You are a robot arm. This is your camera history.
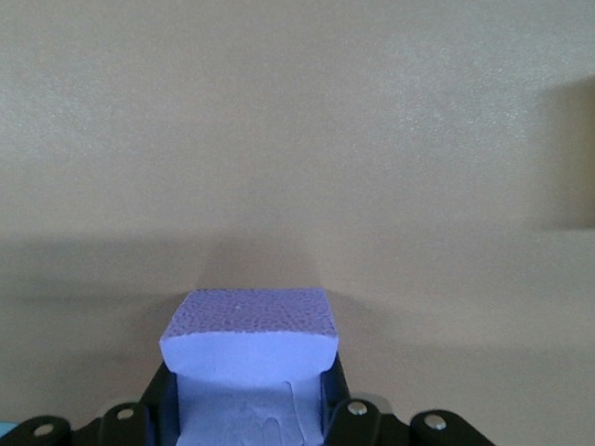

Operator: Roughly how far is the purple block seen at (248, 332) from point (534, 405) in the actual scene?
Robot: 15.1 cm
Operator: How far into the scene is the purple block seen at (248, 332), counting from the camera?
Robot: 13.1 cm
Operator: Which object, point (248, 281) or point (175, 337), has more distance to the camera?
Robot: Point (248, 281)
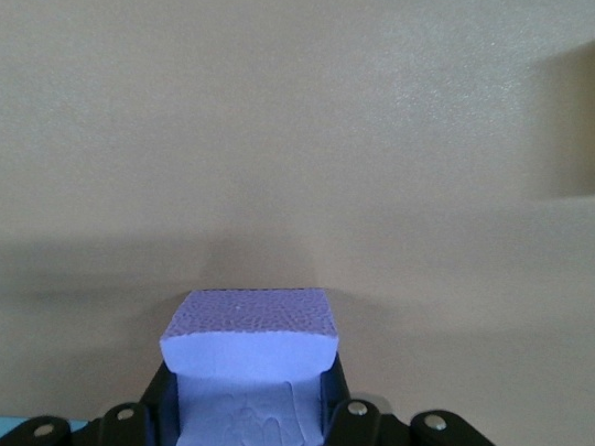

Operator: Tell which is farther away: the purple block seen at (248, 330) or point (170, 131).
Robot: Point (170, 131)
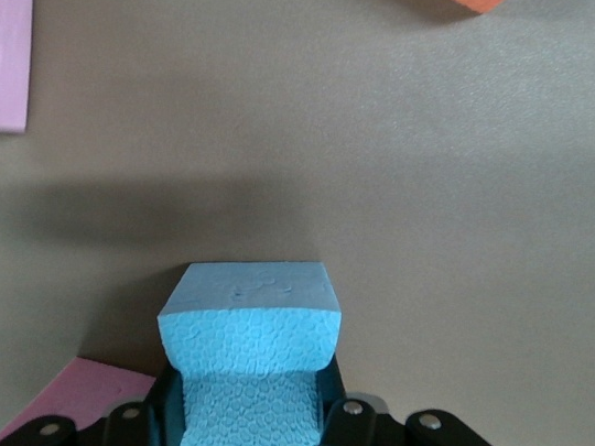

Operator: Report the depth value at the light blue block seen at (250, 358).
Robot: 13.2 cm
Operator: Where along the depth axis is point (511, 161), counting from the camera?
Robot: 18.8 cm
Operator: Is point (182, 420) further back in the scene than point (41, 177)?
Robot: No
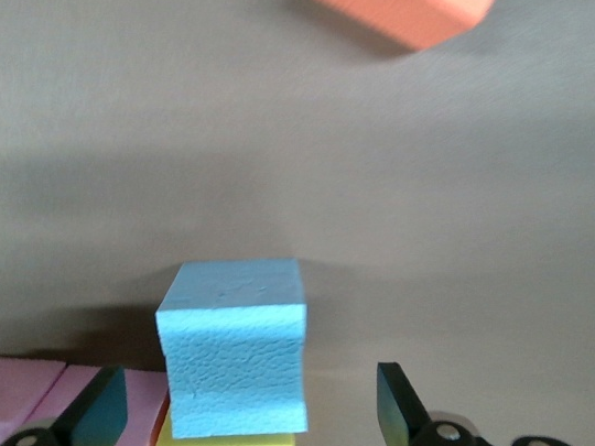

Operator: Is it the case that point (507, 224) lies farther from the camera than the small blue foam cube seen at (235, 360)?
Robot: Yes
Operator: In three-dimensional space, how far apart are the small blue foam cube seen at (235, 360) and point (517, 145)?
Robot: 17.4 cm
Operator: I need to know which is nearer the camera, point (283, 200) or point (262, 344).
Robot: Point (262, 344)
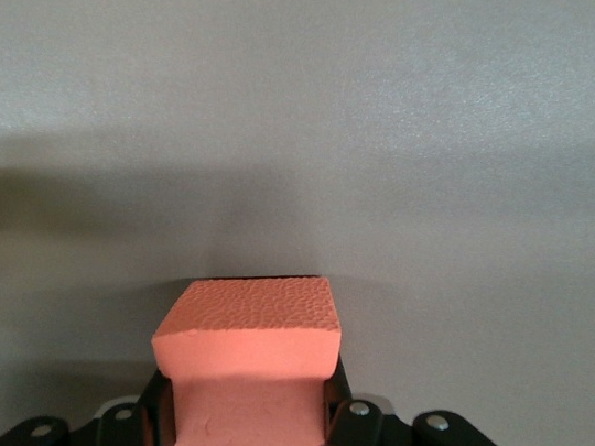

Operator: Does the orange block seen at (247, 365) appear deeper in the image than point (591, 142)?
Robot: No
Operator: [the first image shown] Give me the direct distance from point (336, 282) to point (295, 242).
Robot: 2.6 cm
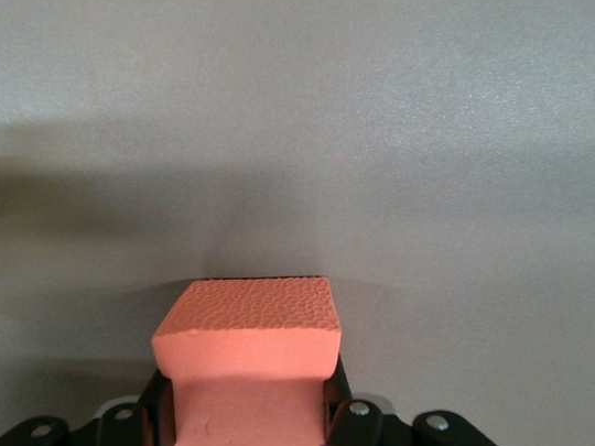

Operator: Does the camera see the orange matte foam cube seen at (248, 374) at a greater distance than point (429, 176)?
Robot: No
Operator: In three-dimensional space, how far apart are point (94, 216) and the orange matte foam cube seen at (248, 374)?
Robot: 10.7 cm
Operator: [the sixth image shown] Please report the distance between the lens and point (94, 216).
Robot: 18.7 cm
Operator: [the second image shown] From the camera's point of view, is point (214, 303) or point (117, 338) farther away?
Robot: Point (117, 338)
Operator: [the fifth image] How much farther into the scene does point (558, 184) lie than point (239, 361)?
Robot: 5.9 cm
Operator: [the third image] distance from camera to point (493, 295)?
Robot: 19.9 cm
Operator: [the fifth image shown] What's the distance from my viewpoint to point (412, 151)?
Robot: 18.7 cm
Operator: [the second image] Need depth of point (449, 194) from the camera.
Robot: 19.6 cm
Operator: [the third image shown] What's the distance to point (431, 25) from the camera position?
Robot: 17.8 cm
